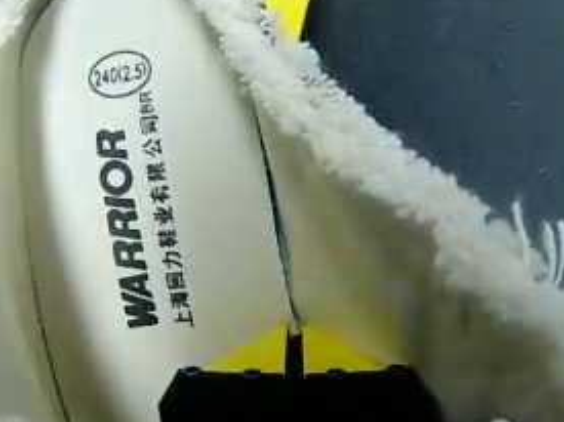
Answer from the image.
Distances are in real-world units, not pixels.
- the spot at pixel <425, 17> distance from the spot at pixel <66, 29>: 10.3cm.
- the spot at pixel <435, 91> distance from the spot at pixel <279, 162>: 6.0cm.
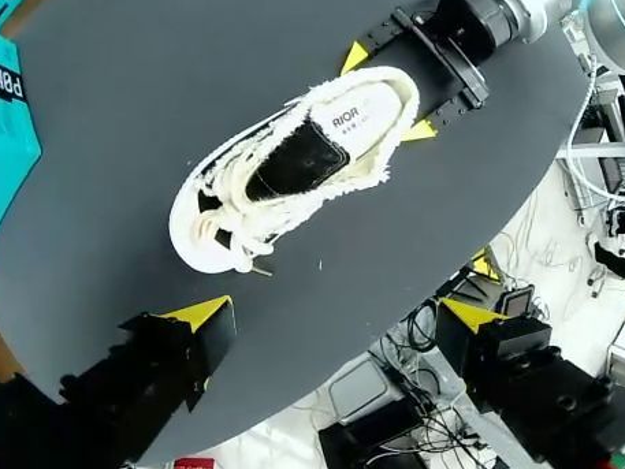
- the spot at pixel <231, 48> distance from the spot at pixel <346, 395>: 112.2cm.
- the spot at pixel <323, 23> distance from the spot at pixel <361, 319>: 33.0cm.
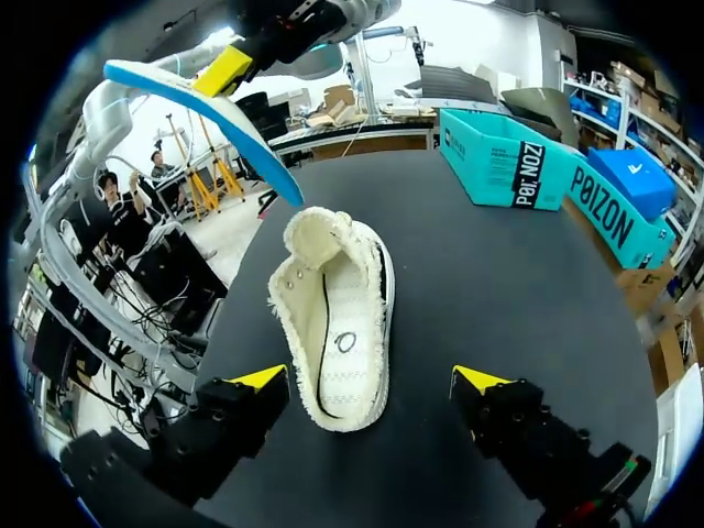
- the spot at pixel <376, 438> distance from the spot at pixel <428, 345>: 11.2cm.
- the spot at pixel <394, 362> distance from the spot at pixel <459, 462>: 12.8cm.
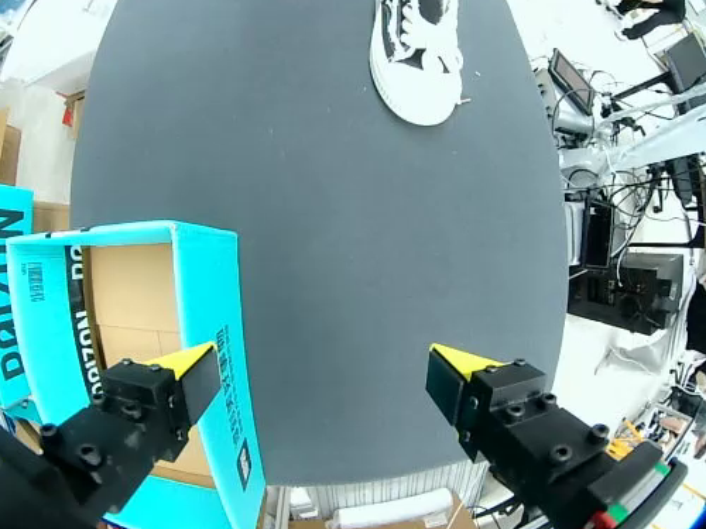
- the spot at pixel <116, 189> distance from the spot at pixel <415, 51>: 38.4cm.
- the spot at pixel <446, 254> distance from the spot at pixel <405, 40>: 24.0cm.
